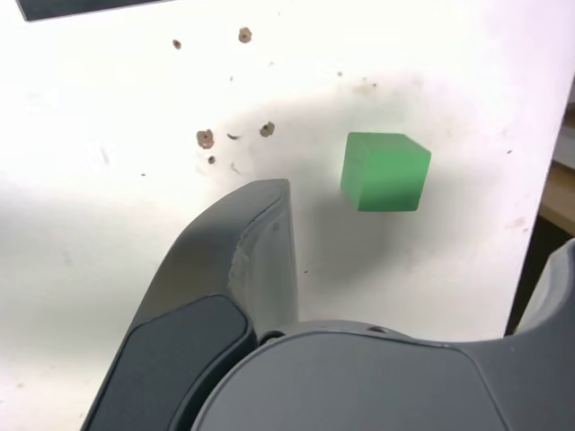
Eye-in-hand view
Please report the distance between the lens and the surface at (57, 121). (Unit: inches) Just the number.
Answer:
8.1
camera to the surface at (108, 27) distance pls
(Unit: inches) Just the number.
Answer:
7.4
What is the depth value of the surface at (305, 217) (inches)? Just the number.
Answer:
10.3
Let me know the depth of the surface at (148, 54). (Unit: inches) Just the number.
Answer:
7.7
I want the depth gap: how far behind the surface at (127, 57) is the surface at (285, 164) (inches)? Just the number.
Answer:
1.7
